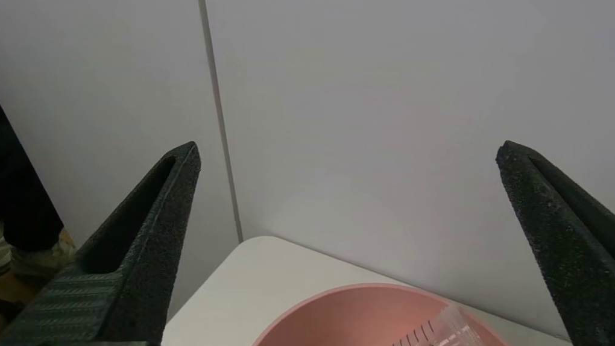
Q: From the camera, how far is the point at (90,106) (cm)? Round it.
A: 39cm
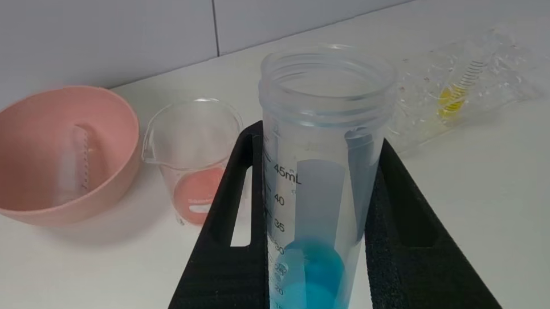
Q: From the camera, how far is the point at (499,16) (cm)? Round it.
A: 61cm
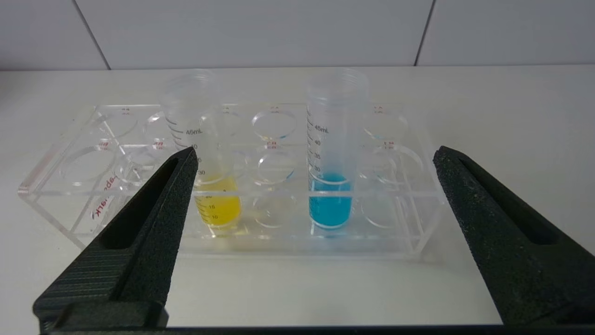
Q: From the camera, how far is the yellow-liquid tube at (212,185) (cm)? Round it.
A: 19cm
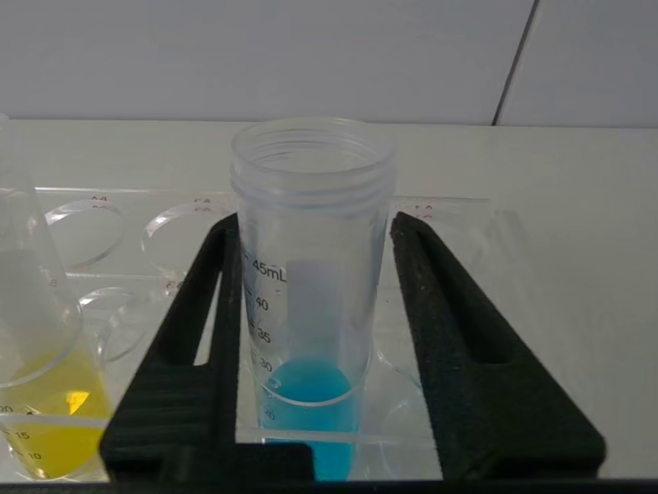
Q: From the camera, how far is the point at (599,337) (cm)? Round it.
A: 21cm
